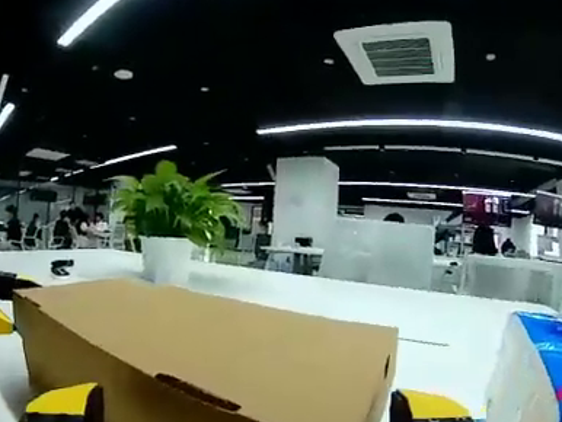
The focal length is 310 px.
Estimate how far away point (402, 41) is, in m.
1.669
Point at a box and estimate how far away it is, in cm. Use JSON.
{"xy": [246, 408], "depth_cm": 9.7}
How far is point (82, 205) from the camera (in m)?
5.107
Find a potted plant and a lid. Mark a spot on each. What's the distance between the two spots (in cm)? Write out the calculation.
Potted plant: at (172, 211), depth ~ 77.9 cm
Lid: at (302, 373), depth ~ 12.4 cm
Gap in the image plane ~ 25.3 cm
Depth gap = 77.9 - 12.4 = 65.5 cm
Distance = sqrt(gap in the image plane**2 + depth gap**2) = sqrt(25.3**2 + 65.5**2) = 70.2 cm
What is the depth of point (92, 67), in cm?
265.8
